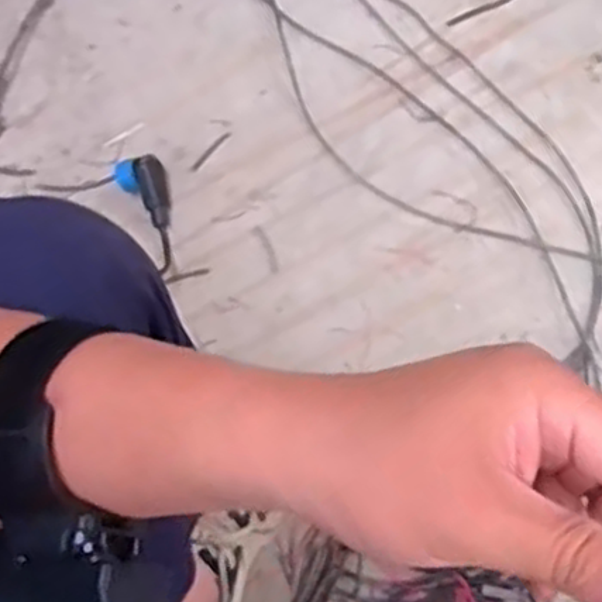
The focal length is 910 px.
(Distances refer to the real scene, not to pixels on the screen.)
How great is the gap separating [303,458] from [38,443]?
0.276ft

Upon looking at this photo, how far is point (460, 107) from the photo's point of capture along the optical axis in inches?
36.72

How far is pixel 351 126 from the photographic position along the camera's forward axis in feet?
3.073

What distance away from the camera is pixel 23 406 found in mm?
294

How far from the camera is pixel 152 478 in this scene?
0.285 meters

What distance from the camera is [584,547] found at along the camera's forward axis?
0.780 ft

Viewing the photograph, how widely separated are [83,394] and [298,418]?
0.233 feet

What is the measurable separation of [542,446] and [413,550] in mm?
47

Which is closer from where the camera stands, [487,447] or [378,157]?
[487,447]

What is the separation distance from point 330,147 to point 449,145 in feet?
0.389

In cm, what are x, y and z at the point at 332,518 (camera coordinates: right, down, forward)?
(0.9, 6.2, 25.8)

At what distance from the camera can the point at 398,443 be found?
25.1 centimetres

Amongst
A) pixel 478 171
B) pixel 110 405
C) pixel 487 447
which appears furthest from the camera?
pixel 478 171

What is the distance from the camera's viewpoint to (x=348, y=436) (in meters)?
0.256

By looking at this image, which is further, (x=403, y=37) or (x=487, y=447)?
(x=403, y=37)

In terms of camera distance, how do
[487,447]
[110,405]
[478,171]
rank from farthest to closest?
[478,171]
[110,405]
[487,447]

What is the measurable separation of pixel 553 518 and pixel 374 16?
2.696ft

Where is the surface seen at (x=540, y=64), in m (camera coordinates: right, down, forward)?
(0.246, -0.243, 0.927)

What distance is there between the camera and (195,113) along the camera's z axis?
0.977 m

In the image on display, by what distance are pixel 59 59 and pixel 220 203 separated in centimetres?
25.2

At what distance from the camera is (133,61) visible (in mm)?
1021

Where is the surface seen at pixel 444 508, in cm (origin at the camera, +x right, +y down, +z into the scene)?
(4.0, 5.7, 24.6)
